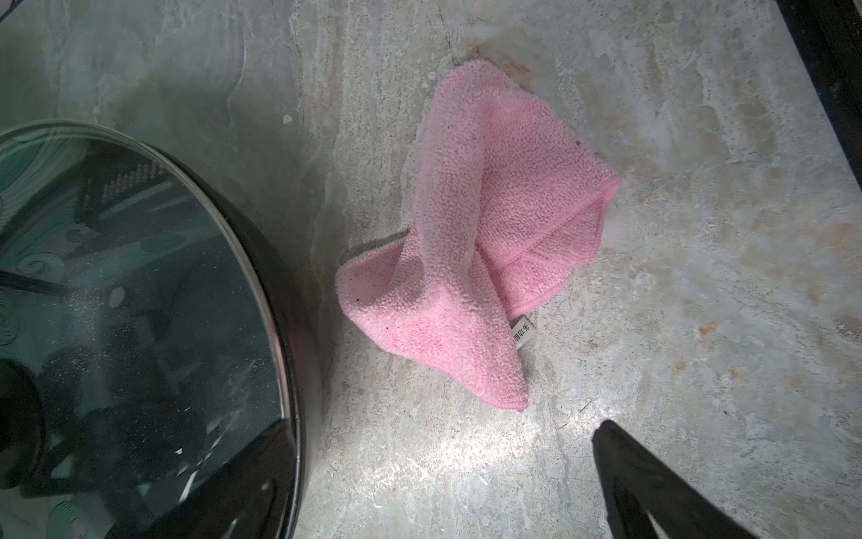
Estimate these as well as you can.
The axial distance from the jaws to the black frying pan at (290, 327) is 7.4 centimeters.
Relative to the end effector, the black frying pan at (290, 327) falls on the left.
